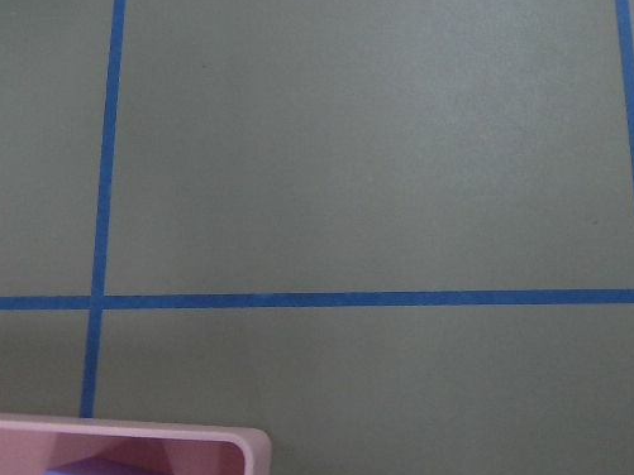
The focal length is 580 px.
(1) Find the distance between pixel column 518, row 462 and the camera. Use cm. No need to be exact.
Solution: 38 cm
(2) What depth does the camera see pixel column 148, row 317 at (cm)? No need to be exact.
Solution: 43 cm
(3) I'm trying to figure out how much farther back pixel column 152, row 37 is than pixel column 515, row 455. Any idea (cm)? No need to be exact.
Solution: 9 cm
(4) Straight-line distance, pixel column 515, row 455 to pixel column 155, row 274 (cm)? No need to be exact.
Solution: 28 cm
(5) From the camera, how far is pixel column 72, row 324 (cm)? No need to be exact.
Solution: 44 cm
(6) Let me check the distance from pixel column 72, row 324 to pixel column 152, row 37. Use cm. No need to be exact.
Solution: 24 cm
